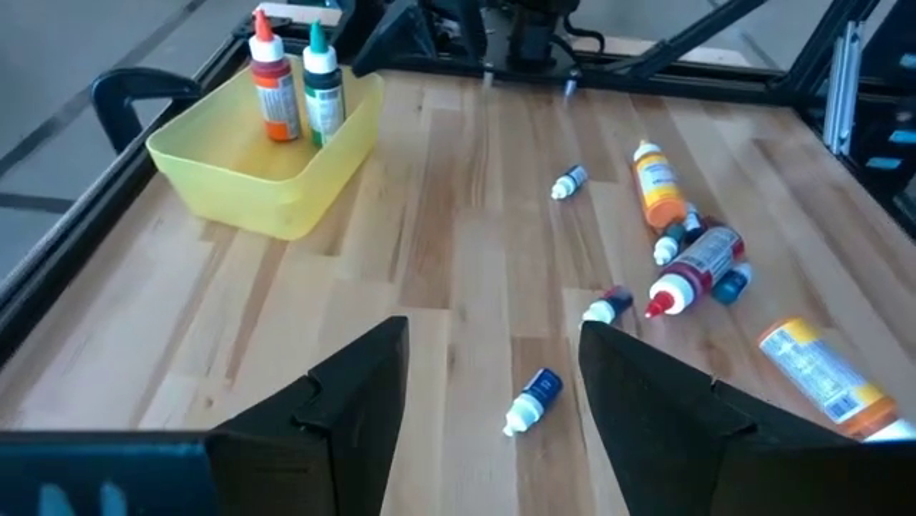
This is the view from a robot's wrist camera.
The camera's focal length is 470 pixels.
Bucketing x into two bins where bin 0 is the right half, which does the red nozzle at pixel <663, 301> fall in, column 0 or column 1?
column 0
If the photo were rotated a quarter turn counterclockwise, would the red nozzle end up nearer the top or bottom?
top
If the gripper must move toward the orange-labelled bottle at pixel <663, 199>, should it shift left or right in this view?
right
